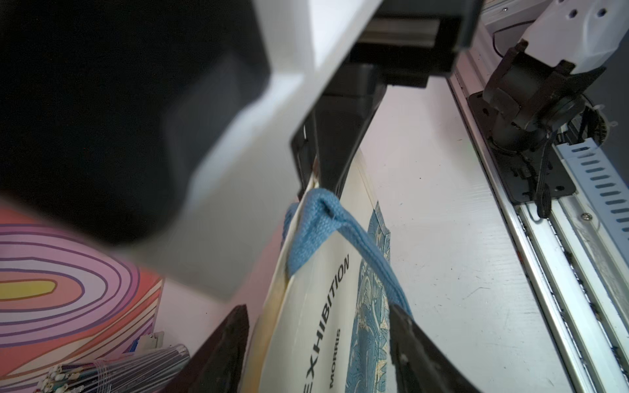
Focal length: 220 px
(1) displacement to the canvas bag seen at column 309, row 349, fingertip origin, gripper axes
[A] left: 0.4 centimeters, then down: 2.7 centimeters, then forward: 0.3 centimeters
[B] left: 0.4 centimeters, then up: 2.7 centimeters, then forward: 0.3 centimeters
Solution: A
